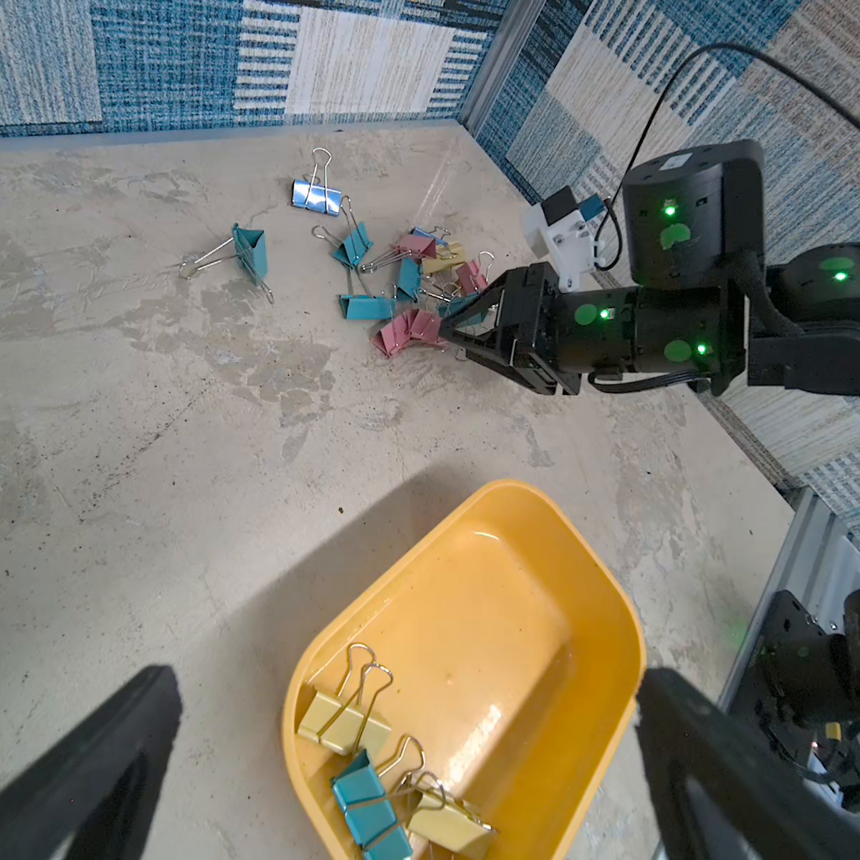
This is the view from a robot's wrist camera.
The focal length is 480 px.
1. Which way should the gripper drift, left or right, to steer clear of the teal binder clip at column 251, row 249?
Right.
2. If you slide a sheet of paper up over the printed photo from its bottom edge, which of the teal binder clip at column 251, row 249 or the yellow binder clip at column 342, row 727 gets hidden first?
The yellow binder clip.
